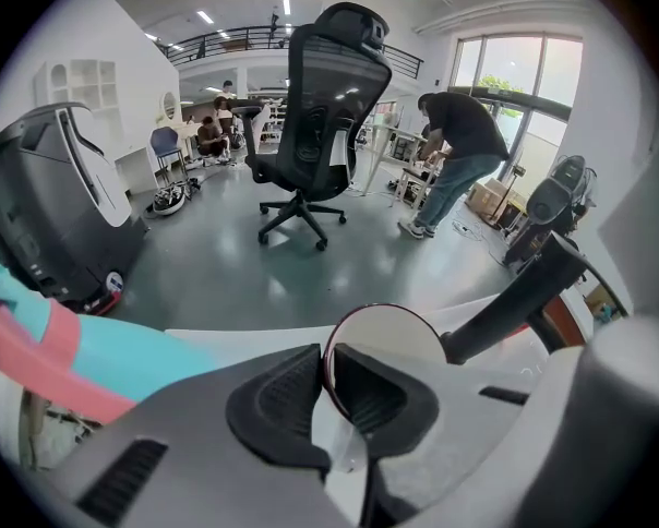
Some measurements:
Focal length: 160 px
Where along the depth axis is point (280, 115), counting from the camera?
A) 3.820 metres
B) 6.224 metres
A
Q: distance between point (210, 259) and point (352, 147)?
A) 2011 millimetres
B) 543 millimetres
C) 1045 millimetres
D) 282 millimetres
C
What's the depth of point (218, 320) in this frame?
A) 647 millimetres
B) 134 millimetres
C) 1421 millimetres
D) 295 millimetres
A
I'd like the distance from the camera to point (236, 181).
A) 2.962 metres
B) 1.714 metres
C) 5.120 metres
B
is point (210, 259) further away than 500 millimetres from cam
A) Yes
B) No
A
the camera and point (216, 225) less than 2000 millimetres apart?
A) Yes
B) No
A
